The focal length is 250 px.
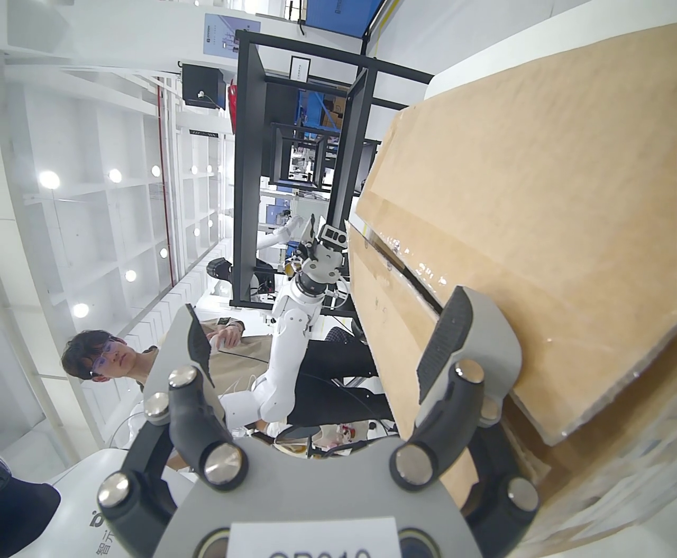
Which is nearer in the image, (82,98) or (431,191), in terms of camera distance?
(431,191)

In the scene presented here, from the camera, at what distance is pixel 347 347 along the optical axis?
1004 mm

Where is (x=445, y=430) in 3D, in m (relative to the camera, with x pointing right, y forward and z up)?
(0.027, 0.062, -0.038)

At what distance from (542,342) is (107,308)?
5.270 meters

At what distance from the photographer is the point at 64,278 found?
314.8cm

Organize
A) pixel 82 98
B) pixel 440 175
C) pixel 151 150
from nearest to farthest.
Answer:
pixel 440 175, pixel 82 98, pixel 151 150

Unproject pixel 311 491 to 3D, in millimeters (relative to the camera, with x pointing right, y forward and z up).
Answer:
(-5, 54, -46)

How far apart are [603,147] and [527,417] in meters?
0.092

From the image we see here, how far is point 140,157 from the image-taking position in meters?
4.116

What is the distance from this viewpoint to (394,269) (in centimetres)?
19.7

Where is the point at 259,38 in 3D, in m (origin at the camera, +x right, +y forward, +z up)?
(-0.186, 0.599, 0.597)

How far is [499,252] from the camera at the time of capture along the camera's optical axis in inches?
4.01

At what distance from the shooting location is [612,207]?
0.070m

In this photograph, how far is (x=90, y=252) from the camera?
3508mm

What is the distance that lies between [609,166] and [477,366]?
7.6cm

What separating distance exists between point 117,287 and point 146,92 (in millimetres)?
3205

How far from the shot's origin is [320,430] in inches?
50.74

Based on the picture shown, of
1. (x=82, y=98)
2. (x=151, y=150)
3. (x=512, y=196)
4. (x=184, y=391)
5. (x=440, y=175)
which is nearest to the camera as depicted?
(x=184, y=391)

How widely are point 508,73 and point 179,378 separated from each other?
19.7 centimetres

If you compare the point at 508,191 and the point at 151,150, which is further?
the point at 151,150

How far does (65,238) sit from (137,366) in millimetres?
3524

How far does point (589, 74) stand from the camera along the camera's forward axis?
8.1cm

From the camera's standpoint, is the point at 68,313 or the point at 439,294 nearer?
the point at 439,294
